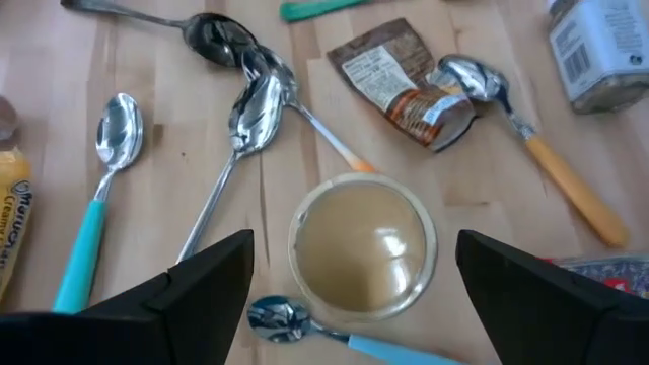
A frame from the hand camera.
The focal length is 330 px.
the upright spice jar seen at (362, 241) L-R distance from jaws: Right: 3mm
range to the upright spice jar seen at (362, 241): 128mm
